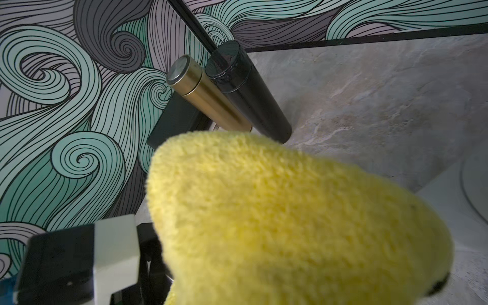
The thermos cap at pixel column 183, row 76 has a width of 0.058m.
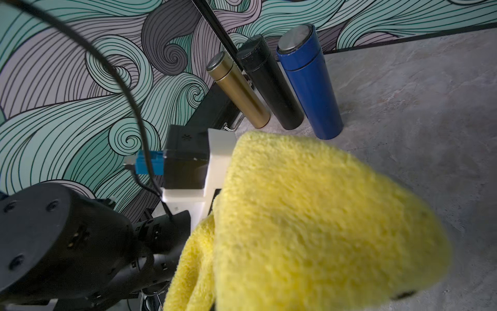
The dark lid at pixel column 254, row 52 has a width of 0.059m.
